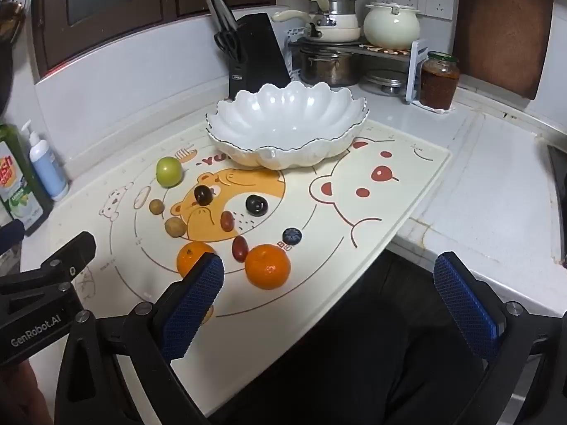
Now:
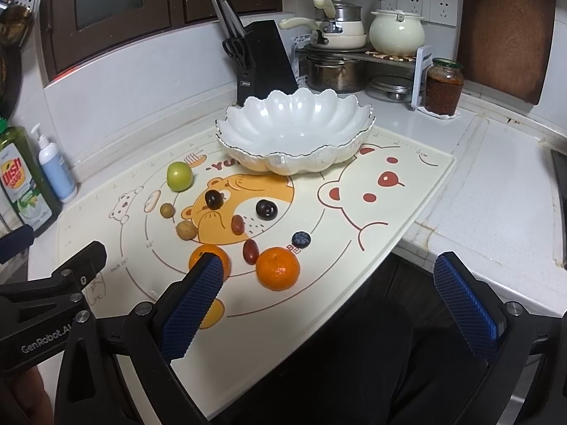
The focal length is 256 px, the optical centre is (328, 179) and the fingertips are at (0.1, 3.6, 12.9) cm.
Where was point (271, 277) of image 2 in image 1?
[260, 276]
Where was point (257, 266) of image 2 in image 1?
[246, 264]
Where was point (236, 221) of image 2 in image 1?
[226, 217]
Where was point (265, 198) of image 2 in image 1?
[255, 193]
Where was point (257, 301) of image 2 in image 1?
[247, 300]
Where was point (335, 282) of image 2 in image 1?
[327, 280]
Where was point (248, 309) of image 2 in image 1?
[238, 309]
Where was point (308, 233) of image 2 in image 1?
[299, 230]
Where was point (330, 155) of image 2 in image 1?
[322, 149]
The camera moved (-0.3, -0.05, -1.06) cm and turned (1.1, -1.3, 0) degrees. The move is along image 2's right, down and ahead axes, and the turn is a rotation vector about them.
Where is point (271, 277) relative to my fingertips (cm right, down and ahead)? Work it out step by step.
In image 1: (260, 276)
Lens distortion: small
Without the rotation = (260, 276) rotated by (-1.1, 1.3, 0) degrees = (266, 281)
Parallax in x = 266 - 271 = -5 px, too small to triangulate
Depth by eye ≈ 23.4 cm
Right of the camera ≈ -5.5 cm
Down from the camera ≈ 9.7 cm
From the fingertips = (right, down, depth) - fingertips = (-5.5, 9.7, 23.4) - (0.1, 3.6, 12.9) = (-5.6, 6.1, 10.5) cm
Would the fingertips close on that exact spot? no
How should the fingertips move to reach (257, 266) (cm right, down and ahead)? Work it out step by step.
In image 1: (246, 264)
Lens distortion: small
Without the rotation = (246, 264) rotated by (-1.1, 1.3, 0) degrees = (252, 269)
Parallax in x = 252 - 257 = -5 px, too small to triangulate
Depth by eye ≈ 24.4 cm
Right of the camera ≈ -7.3 cm
Down from the camera ≈ 8.9 cm
From the fingertips = (right, down, depth) - fingertips = (-7.3, 8.9, 24.4) - (0.1, 3.6, 12.9) = (-7.4, 5.3, 11.5) cm
Would the fingertips close on that exact spot? no
